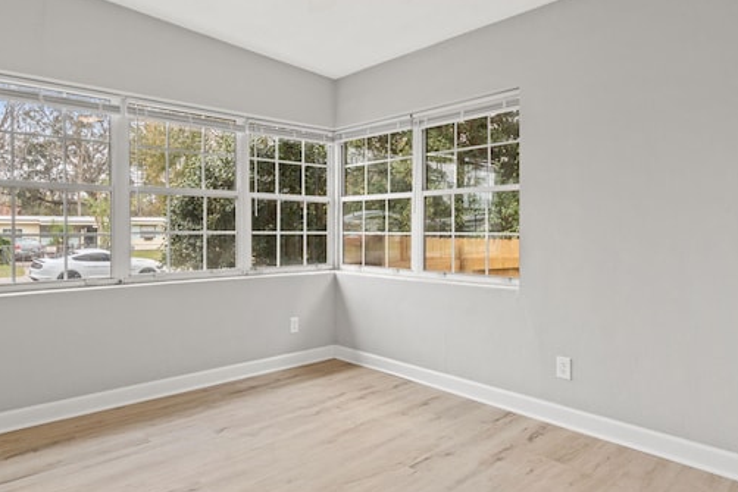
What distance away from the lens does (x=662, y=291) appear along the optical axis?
2866 millimetres

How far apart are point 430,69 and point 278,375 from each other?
2685 millimetres

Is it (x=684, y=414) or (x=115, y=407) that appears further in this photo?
(x=115, y=407)

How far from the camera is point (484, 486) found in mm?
2514

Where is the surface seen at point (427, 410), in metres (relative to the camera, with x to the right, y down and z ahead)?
(0.37, 1.08, 3.46)

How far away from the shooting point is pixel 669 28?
109 inches

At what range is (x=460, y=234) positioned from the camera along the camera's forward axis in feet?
12.9

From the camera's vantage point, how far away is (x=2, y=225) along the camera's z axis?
9.71ft

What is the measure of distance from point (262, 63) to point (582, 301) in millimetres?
2995

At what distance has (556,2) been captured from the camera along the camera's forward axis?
10.5 ft

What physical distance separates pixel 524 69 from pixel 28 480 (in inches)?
142

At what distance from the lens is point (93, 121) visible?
3.33 m

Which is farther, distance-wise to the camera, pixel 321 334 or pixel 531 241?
pixel 321 334

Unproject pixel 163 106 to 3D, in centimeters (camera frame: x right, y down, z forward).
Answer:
(-150, -102, 364)

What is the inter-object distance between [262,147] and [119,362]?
2.02 m

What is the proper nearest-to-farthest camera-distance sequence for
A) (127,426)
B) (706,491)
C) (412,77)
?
1. (706,491)
2. (127,426)
3. (412,77)

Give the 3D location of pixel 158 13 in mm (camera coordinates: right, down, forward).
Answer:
(-1449, -1595, 3394)

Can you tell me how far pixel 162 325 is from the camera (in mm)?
3609

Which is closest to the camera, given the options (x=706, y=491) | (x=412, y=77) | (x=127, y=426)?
(x=706, y=491)

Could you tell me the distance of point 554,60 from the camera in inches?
127

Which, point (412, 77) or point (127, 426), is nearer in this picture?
point (127, 426)

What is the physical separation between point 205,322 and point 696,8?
3.60m

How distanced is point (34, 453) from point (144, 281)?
1262 mm
